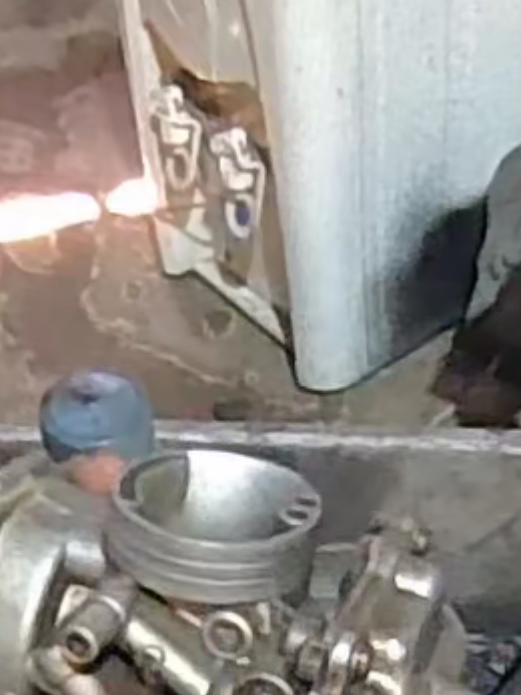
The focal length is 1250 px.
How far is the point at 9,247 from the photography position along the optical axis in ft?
4.576

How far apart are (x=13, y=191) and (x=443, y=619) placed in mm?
1322

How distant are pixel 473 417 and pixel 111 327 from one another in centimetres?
38.6

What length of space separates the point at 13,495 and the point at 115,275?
1.112m

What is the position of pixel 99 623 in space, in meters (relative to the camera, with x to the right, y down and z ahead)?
(-0.030, 0.051, 0.227)

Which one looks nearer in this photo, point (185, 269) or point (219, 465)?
point (219, 465)

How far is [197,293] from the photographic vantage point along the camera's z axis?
1338mm

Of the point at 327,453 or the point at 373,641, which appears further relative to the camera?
the point at 327,453

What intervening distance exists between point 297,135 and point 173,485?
78.8cm

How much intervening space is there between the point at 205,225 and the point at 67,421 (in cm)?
96.9

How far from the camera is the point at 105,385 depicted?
0.364m

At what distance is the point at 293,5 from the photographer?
935 mm

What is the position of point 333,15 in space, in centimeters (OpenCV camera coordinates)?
(5.5, -24.5, 94.8)

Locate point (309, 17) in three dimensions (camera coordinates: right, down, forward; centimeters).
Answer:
(3.7, -24.2, 94.1)

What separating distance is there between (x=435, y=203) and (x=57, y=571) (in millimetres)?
940

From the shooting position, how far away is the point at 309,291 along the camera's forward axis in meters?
1.127

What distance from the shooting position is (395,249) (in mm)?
1143

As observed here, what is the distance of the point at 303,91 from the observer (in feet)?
3.244

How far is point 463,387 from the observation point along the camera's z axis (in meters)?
1.197

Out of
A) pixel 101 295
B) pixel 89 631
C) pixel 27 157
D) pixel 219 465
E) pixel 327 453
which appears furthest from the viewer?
pixel 27 157

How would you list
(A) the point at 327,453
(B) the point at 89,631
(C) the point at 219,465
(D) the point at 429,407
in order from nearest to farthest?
(B) the point at 89,631 → (C) the point at 219,465 → (A) the point at 327,453 → (D) the point at 429,407

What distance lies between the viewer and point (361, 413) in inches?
47.18

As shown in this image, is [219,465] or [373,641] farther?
[219,465]
